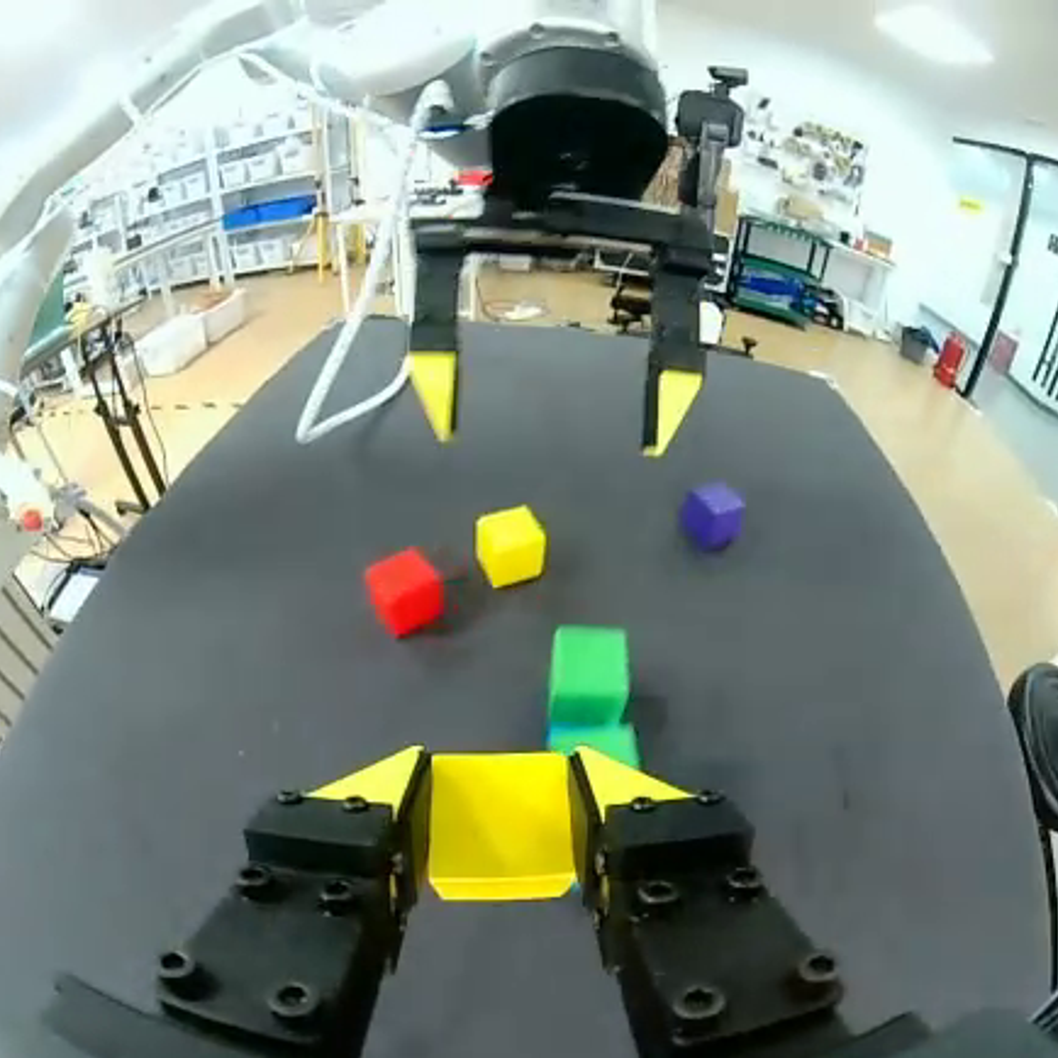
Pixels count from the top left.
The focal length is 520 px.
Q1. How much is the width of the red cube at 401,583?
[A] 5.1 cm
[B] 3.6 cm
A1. B

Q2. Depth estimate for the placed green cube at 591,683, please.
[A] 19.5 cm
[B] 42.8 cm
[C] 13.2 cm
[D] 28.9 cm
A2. A

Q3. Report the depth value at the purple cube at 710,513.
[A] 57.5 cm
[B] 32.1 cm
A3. B

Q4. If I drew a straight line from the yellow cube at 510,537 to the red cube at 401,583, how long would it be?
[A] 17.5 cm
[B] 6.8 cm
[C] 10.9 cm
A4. B

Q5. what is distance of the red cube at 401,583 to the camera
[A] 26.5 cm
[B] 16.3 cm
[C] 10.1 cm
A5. A

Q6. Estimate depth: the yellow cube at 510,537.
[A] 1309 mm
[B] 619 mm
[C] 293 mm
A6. C

